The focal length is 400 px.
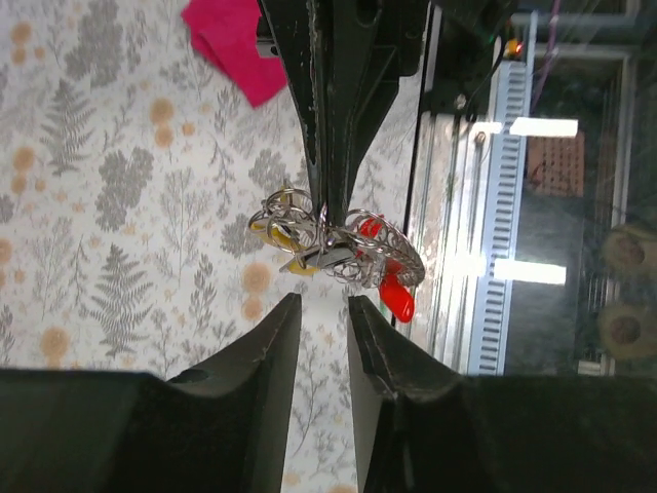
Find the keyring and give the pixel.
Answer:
(285, 201)

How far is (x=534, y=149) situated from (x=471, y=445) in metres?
0.53

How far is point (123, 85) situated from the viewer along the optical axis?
593 millimetres

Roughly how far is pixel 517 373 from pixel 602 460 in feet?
1.59

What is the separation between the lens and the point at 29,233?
591 millimetres

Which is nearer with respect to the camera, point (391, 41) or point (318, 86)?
point (318, 86)

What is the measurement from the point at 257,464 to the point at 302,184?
0.48 m

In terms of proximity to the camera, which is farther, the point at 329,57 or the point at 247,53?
the point at 247,53

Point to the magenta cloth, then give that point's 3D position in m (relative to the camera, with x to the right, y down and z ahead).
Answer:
(231, 46), at (-0.133, -0.274, 0.528)

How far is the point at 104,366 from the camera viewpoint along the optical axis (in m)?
0.55

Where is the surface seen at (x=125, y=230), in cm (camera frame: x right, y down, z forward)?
(-29.2, -3.0, 56.4)

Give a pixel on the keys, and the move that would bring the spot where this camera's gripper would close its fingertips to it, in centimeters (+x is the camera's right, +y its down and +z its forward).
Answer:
(349,258), offset (1.2, -1.6, 3.9)

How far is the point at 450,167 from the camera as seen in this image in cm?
49.8

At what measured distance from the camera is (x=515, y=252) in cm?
47.3

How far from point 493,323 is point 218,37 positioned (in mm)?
509

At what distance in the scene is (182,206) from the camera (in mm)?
553

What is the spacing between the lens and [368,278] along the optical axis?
0.696 feet

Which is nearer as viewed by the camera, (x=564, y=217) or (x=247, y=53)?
(x=564, y=217)

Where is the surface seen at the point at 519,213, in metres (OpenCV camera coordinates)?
(0.227, -0.047, 0.477)

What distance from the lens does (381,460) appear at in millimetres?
64
